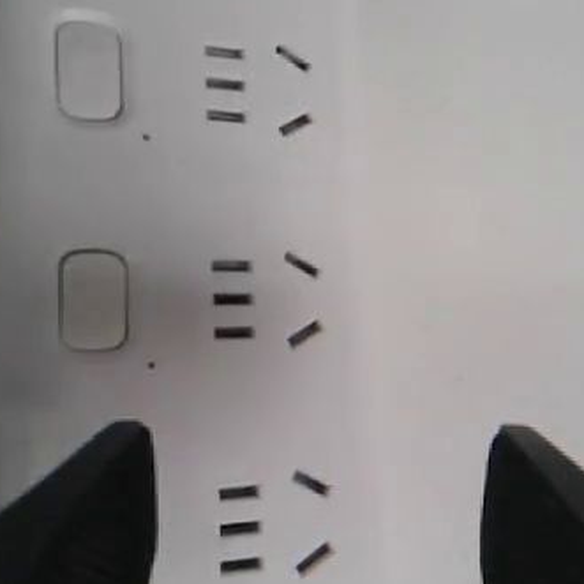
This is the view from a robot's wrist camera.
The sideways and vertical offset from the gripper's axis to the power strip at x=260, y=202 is 1.0 centimeters left and 3.2 centimeters up.
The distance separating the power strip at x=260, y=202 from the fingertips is 6.7 centimeters.
